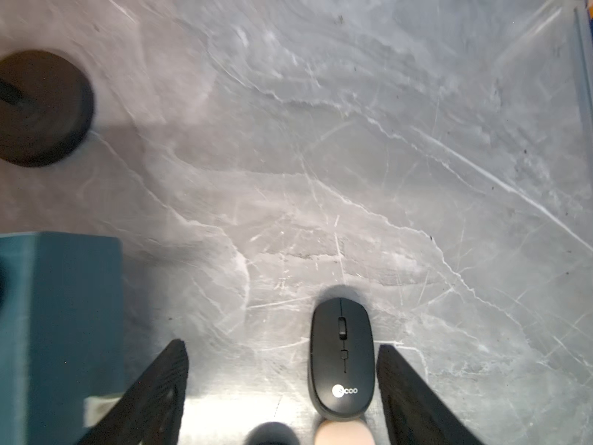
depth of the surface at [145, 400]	64 millimeters
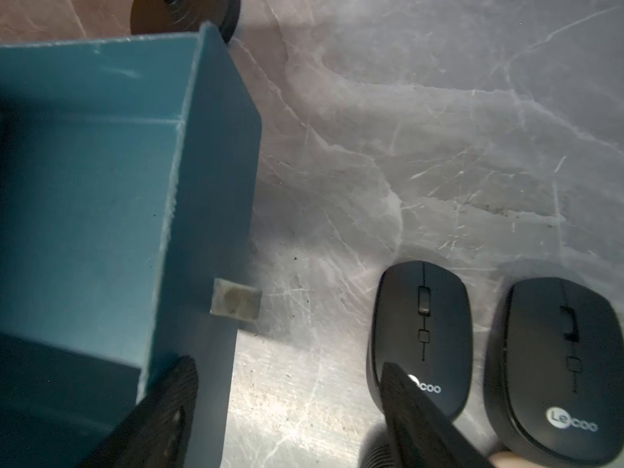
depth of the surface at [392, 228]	201 millimeters
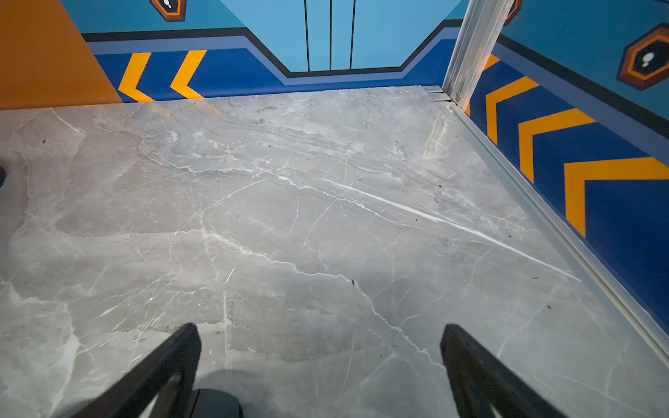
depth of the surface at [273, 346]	158 millimeters
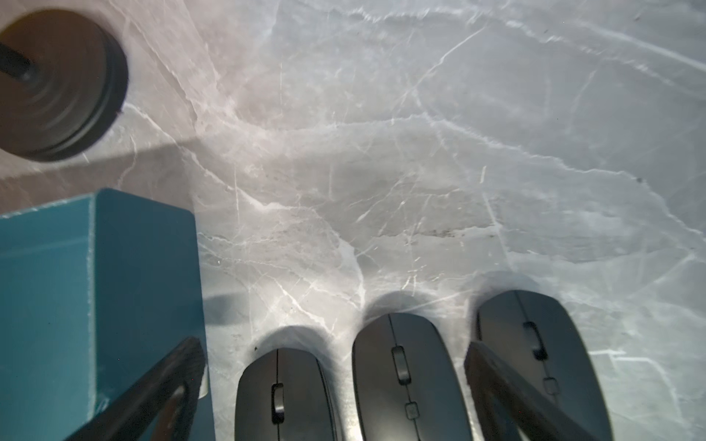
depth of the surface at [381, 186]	173 millimeters
